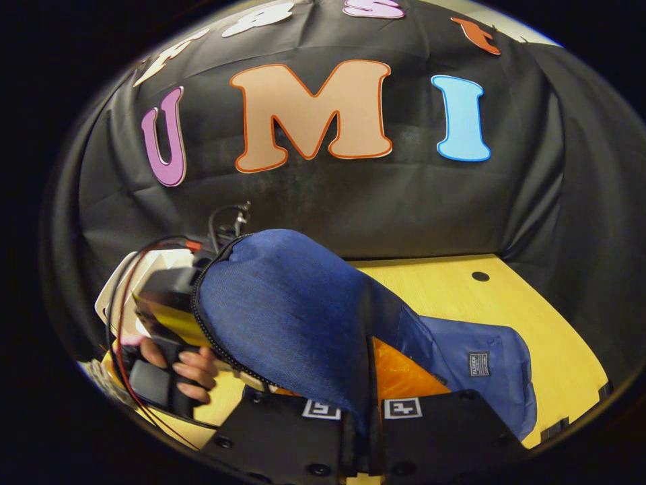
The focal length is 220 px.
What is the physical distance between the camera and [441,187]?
0.454 m

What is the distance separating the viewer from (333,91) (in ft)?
1.158

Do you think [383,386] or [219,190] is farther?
[219,190]

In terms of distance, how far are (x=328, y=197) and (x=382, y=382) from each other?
453mm

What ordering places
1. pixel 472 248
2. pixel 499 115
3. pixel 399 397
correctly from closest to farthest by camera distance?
pixel 399 397 → pixel 499 115 → pixel 472 248

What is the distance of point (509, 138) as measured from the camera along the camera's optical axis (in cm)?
35.6

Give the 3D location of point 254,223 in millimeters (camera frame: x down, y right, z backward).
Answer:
(-53, -176, -534)

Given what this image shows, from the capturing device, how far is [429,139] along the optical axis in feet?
1.313

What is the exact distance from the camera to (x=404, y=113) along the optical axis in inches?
14.84

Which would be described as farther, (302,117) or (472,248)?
(472,248)

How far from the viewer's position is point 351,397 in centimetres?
6.6

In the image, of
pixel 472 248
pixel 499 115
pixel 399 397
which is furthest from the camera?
pixel 472 248

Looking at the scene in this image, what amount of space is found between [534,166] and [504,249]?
0.334m

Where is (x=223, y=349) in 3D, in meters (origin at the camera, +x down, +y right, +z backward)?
(0.049, -0.043, -0.073)

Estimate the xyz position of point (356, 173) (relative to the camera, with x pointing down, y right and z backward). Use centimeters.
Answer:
(-17.4, 6.9, -45.6)

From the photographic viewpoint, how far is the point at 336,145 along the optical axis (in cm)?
42.2

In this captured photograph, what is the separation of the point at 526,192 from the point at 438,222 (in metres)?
0.336

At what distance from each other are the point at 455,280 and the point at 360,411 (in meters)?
0.519

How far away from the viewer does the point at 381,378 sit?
8.1 cm

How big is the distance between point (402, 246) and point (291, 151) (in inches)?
15.10

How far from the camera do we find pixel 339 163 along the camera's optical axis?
1.462 feet

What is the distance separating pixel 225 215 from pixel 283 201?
0.165 m
